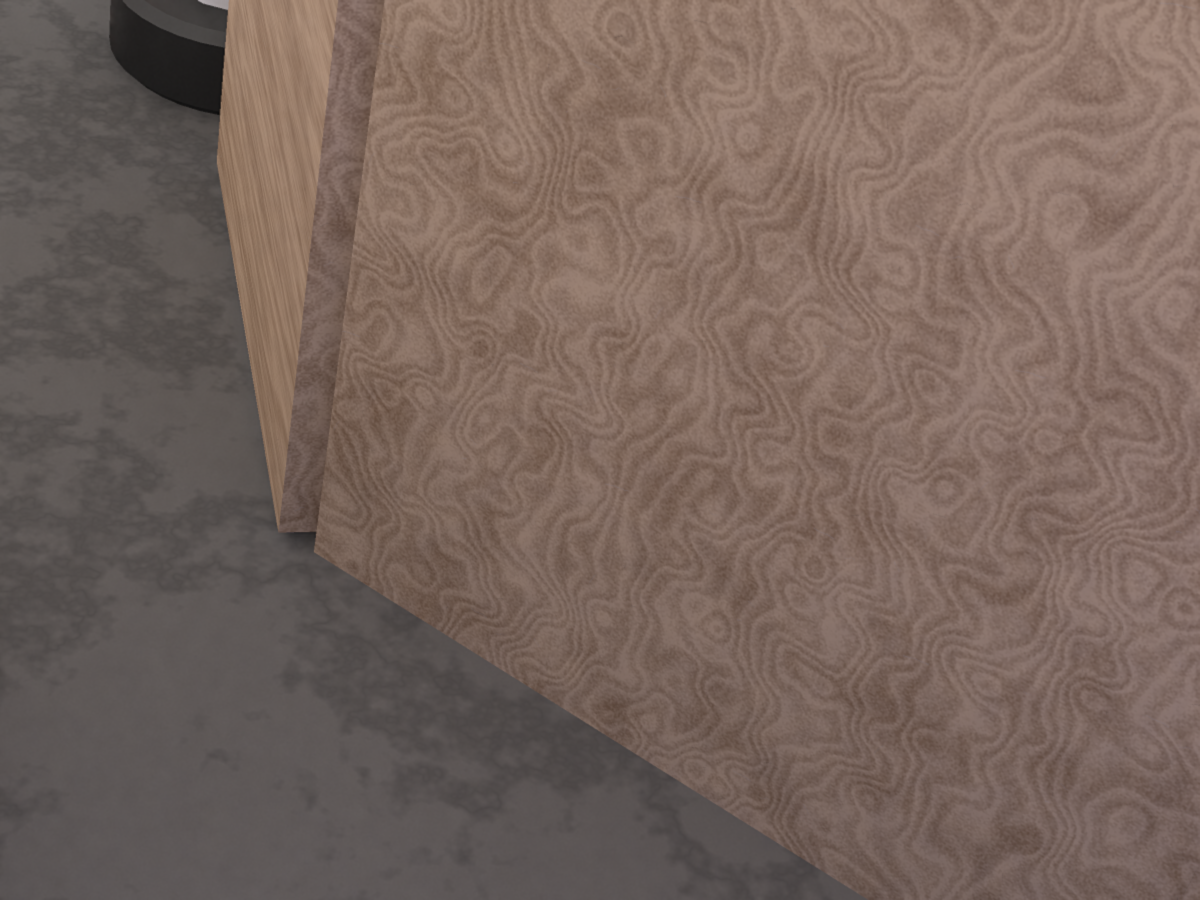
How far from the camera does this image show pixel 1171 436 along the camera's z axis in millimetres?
413

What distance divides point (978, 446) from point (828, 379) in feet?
0.123

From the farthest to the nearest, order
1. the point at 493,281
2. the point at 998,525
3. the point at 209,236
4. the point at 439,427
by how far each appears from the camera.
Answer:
the point at 209,236 → the point at 439,427 → the point at 493,281 → the point at 998,525

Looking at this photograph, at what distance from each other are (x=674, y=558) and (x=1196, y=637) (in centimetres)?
13.3

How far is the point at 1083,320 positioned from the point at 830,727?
0.456ft

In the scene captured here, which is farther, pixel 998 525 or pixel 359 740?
pixel 359 740

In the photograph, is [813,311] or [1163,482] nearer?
[1163,482]

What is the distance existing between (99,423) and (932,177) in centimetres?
29.9

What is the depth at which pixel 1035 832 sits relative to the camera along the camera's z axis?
483 millimetres

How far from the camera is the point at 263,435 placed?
616 millimetres

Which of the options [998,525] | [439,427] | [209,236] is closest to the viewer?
[998,525]

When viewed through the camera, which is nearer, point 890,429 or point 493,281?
point 890,429

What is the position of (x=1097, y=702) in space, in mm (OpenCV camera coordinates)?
(112, 57, 455)

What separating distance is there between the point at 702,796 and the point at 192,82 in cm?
35.6

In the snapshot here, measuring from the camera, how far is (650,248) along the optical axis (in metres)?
0.466

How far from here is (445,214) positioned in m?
0.497

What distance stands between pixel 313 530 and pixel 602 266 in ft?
0.510

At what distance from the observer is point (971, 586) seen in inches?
18.09

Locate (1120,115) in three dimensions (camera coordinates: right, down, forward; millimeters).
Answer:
(100, -64, 388)

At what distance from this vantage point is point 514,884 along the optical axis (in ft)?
1.667

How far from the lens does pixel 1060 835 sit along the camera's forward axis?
1.571 feet

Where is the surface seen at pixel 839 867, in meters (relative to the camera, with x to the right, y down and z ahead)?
(0.062, 0.108, 0.526)

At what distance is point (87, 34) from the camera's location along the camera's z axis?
78.8 cm
